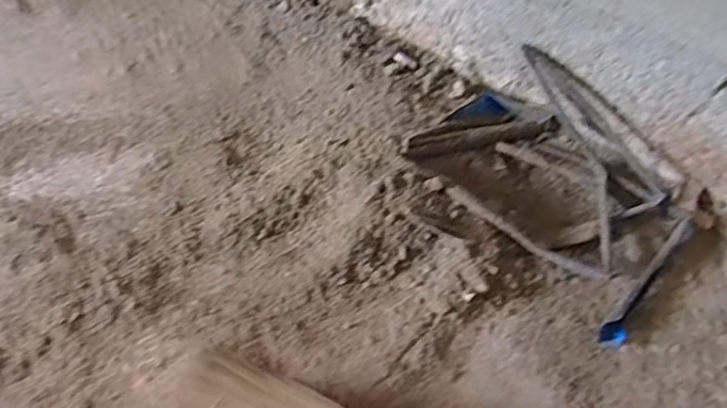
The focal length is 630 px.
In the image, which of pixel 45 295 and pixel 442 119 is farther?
pixel 442 119

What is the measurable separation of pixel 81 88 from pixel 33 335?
0.357 metres

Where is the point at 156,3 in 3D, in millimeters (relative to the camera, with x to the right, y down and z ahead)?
(-313, -304, 949)

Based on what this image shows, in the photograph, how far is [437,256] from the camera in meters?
0.702

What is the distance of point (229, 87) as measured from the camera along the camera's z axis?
85.1 centimetres

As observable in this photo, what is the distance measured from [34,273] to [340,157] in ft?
1.146

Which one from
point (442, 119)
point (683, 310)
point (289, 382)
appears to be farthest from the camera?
point (442, 119)

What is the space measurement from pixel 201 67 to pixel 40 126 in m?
0.220

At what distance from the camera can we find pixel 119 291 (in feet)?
2.113

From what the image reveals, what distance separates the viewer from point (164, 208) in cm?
71.5

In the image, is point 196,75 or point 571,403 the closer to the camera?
point 571,403

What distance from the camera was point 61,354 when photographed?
599 millimetres

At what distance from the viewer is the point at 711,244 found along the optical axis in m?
0.788

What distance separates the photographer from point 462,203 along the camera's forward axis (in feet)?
2.374

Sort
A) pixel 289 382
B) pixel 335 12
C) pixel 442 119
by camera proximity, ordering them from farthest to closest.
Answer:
pixel 335 12, pixel 442 119, pixel 289 382

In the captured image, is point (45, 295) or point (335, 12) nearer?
point (45, 295)

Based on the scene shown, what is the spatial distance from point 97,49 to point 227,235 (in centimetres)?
37.8

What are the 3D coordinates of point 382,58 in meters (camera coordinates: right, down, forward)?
(0.026, -0.203, 0.873)

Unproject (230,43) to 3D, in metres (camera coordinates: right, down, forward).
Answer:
(-0.192, -0.232, 0.905)

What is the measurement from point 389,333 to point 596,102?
0.414m

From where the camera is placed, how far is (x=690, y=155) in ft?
2.626

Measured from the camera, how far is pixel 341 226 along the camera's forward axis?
2.287 ft

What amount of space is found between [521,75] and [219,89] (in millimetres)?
407
